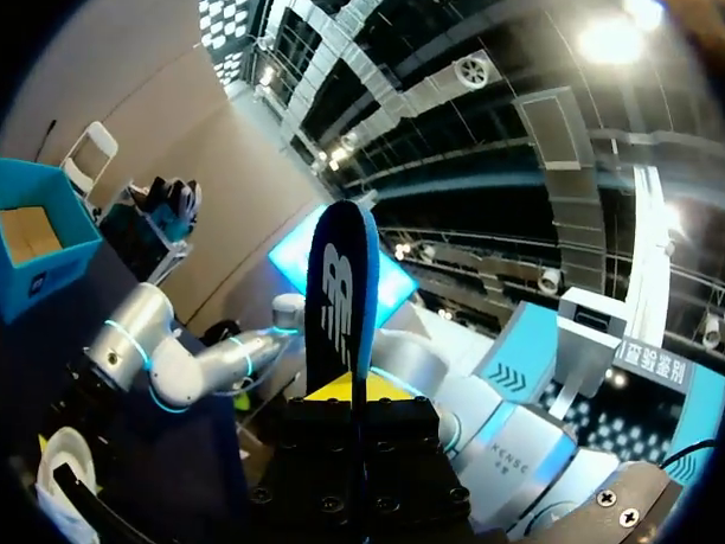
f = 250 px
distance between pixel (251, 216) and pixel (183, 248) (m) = 0.7
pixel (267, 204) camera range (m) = 2.1
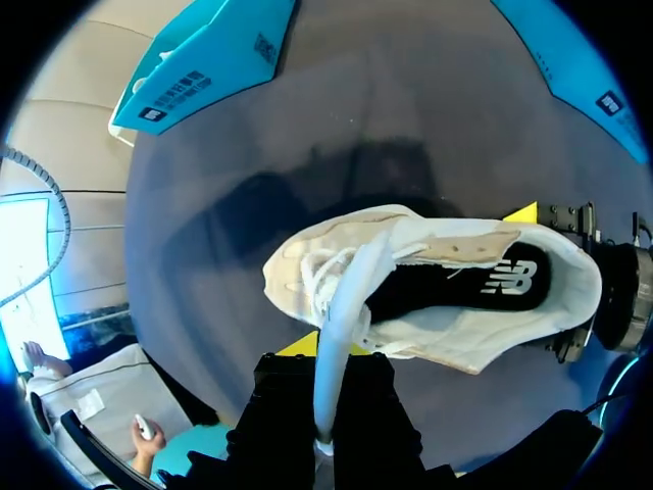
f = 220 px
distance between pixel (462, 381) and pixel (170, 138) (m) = 0.7
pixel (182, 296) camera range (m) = 0.3
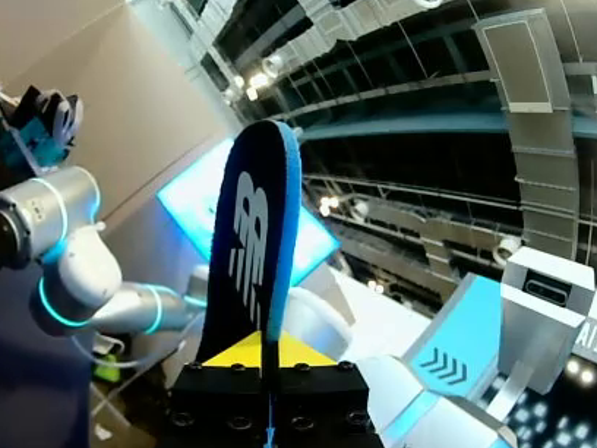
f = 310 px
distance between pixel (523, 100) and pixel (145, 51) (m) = 4.3
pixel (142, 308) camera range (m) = 0.4
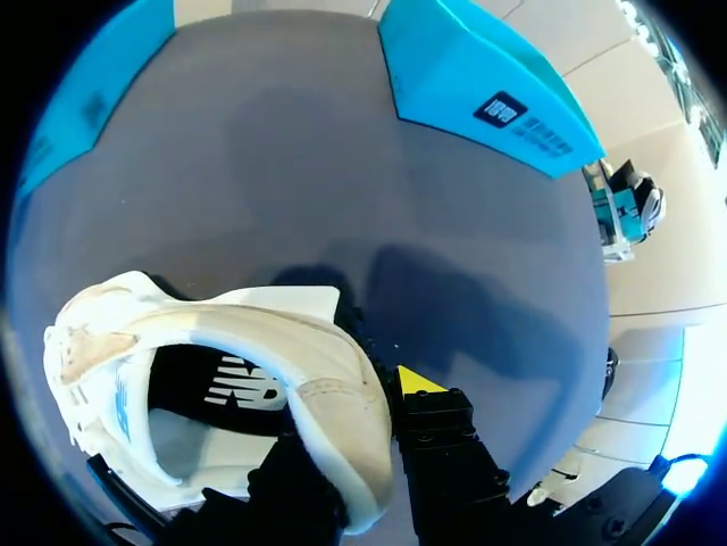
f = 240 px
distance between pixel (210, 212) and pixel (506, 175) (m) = 0.4
